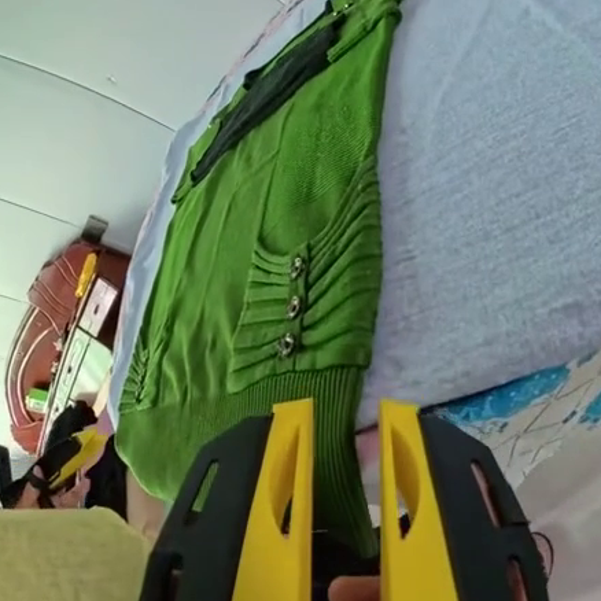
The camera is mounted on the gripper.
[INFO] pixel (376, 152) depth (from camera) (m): 0.33
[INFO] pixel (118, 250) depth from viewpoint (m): 1.82
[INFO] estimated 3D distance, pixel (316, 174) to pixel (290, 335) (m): 0.17
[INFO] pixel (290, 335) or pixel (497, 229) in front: pixel (497, 229)
